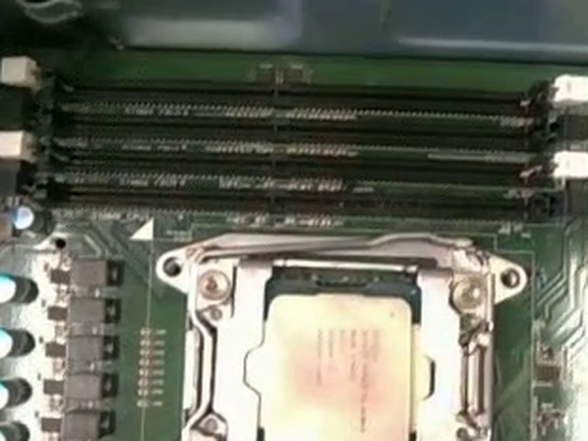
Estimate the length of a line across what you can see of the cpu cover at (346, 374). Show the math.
Real span ≈ 8.2 cm
Edges: (187, 372), (492, 377)
Apparent span = √((492 − 187)² + (377 − 372)²) = 305 px
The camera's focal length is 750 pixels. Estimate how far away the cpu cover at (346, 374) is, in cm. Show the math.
Depth = focal length × real span / apparent span = 750 × 8.2 / 305 = 20.2 cm
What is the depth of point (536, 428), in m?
0.207
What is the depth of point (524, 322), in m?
0.209
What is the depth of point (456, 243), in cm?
20.6
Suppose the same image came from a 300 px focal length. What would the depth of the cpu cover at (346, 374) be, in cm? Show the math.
Depth = focal length × real span / apparent span = 300 × 8.2 / 305 = 8.1 cm
